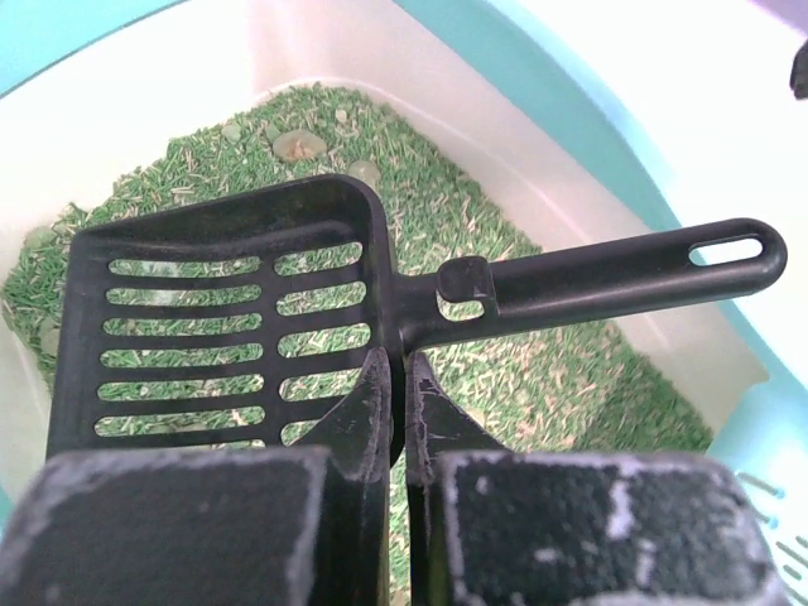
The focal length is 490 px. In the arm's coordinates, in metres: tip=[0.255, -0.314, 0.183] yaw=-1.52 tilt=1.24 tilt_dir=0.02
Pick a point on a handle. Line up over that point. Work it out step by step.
Handle: at (638, 274)
Going straight down, the gripper lands at: (400, 365)
Gap right in the image ≈ 0.066 m
Gap up in the image ≈ 0.021 m
Image right, in the arm's axes = (cos(yaw), sin(yaw)) = (cos(-1.52), sin(-1.52)) = (0.051, -0.999)
Image up, in the arm's axes = (-sin(yaw), cos(yaw)) = (0.999, 0.051)
Move = gap right × image right + gap up × image up = 0.066 × (0.051, -0.999) + 0.021 × (0.999, 0.051) = (0.024, -0.065) m
Target = tip + move = (0.255, -0.314) + (0.024, -0.065) = (0.279, -0.379) m
Length of the move = √(0.024² + (-0.065)²) = 0.069 m
Already lined up (within 0.02 m)? 0.069 ≥ 0.02, so no
